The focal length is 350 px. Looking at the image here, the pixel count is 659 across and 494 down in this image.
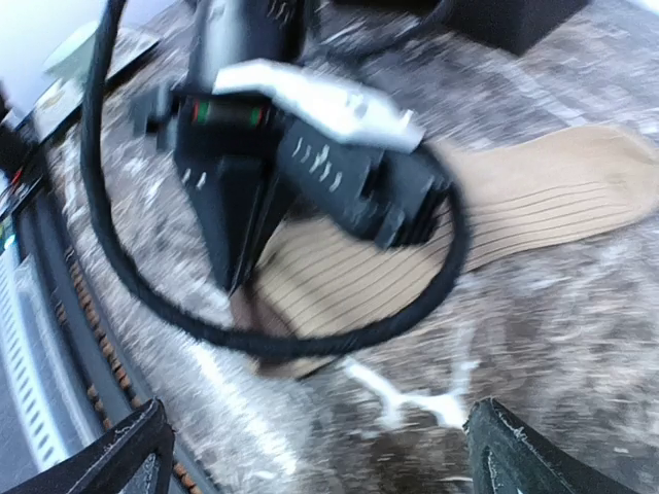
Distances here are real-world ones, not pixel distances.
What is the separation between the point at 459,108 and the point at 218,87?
0.591 feet

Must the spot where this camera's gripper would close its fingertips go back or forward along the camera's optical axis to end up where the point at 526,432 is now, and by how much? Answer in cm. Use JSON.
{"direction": "back", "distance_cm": 2.5}

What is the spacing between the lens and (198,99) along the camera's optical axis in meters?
0.117

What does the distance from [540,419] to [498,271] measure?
80 mm

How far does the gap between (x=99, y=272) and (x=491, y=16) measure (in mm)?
377

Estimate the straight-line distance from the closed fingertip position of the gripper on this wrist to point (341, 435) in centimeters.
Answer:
6.9

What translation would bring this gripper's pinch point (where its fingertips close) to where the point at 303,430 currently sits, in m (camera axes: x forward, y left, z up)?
(0.062, 0.008, -0.037)

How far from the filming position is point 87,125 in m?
0.079

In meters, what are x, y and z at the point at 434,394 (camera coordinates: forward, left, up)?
(0.151, -0.054, -0.069)

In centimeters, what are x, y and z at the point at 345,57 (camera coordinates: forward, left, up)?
(28.5, -2.3, 17.1)

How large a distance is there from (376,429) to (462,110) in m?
0.214

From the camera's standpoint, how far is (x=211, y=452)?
0.158 metres

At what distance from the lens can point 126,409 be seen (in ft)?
0.583

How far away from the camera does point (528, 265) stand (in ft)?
0.549

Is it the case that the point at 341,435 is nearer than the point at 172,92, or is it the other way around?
the point at 172,92

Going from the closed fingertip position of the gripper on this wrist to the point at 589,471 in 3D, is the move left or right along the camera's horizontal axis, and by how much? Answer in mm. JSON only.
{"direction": "right", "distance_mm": 56}

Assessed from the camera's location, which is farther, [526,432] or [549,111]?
[549,111]

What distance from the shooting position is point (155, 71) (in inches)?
14.45

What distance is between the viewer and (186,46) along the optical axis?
0.379 m

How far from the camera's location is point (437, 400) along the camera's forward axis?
0.149 m

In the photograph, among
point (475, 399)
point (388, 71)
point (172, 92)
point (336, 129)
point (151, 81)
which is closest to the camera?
point (336, 129)

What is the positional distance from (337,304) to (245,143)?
3.65 inches

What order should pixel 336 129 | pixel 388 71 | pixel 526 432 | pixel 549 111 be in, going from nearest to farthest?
pixel 526 432 → pixel 336 129 → pixel 549 111 → pixel 388 71

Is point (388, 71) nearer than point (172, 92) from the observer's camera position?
No

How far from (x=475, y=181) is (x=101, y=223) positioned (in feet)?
0.633

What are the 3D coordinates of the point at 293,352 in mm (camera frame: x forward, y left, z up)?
(86, 7, -26)

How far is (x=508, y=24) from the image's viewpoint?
0.220 m
